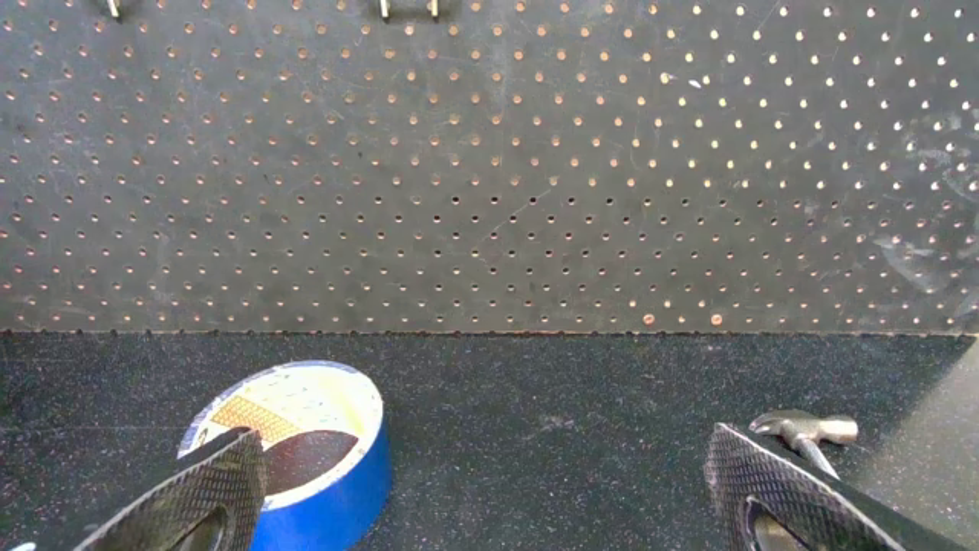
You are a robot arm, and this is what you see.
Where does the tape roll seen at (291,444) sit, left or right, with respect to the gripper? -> I'm going with left.
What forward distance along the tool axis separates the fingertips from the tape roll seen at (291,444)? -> 13.2 centimetres more.
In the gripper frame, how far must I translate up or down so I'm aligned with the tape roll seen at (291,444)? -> Go 14.4 centimetres down.
